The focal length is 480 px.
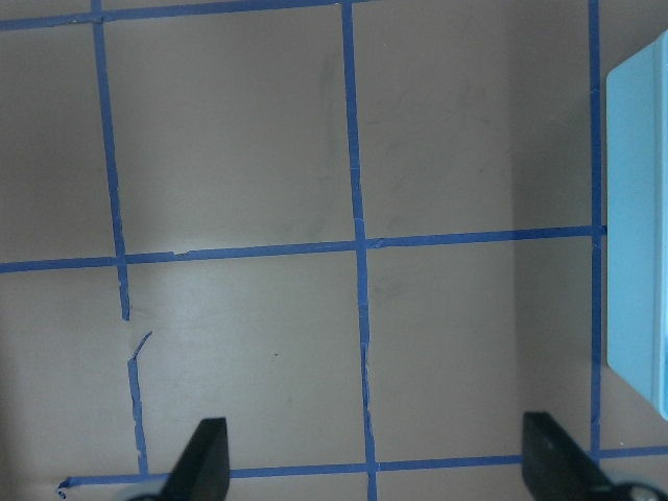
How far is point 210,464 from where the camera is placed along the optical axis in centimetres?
12.5

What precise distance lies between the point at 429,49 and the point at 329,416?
1.276 ft

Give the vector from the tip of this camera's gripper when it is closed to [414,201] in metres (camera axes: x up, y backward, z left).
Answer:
(0.106, -0.327, -0.064)

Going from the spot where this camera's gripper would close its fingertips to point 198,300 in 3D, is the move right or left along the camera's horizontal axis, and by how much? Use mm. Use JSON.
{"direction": "left", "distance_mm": 158}

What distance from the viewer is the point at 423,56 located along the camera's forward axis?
47.1 cm

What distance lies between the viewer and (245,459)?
521 millimetres

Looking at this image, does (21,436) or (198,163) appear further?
(21,436)

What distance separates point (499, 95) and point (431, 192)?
11.5 cm

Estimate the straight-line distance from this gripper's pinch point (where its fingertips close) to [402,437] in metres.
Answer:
0.39

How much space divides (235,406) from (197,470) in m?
0.42

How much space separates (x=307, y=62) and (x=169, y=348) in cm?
32.5

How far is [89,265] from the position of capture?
498 millimetres

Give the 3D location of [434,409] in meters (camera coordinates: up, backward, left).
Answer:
(-0.172, -0.512, -0.100)

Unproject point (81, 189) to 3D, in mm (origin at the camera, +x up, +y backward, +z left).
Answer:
(59, -489, 262)

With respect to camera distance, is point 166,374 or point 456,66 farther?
point 166,374

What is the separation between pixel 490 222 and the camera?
0.49 m

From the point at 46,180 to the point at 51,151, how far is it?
2.9 centimetres

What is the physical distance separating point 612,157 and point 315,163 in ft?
0.95

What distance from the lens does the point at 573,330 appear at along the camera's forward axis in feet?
1.64

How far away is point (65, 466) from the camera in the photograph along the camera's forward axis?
524mm

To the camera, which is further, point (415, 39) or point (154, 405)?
point (154, 405)

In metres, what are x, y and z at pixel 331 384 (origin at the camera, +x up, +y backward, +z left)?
(-0.145, -0.510, 0.010)

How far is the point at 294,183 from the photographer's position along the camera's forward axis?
487 mm

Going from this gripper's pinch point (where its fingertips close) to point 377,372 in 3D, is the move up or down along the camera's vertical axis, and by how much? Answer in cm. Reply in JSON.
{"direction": "down", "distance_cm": 7.1}

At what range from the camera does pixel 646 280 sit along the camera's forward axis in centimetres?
42.0
